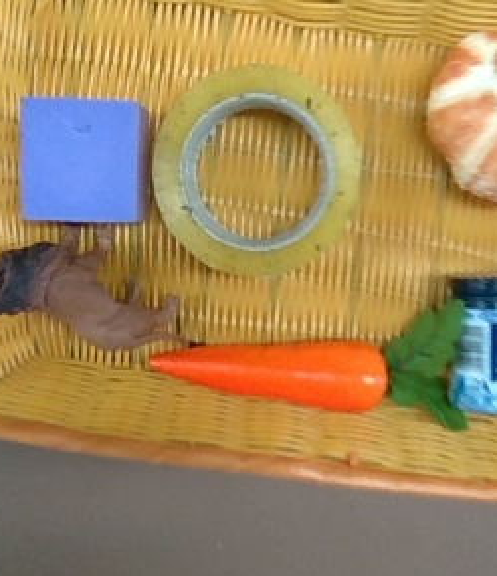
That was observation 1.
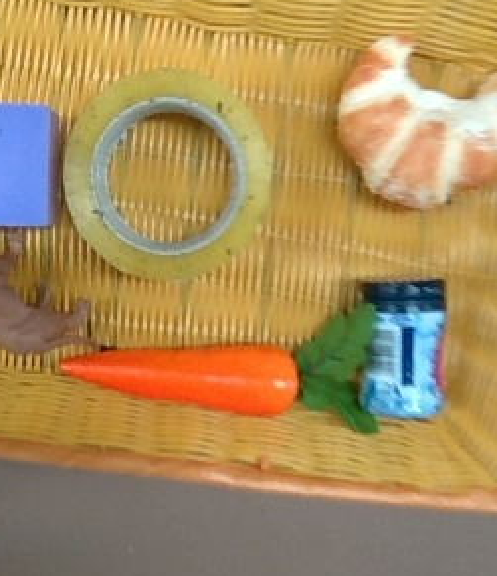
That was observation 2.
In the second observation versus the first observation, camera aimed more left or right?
right

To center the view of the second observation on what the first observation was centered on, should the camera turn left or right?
left

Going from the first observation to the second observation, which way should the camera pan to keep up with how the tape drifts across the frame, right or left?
left

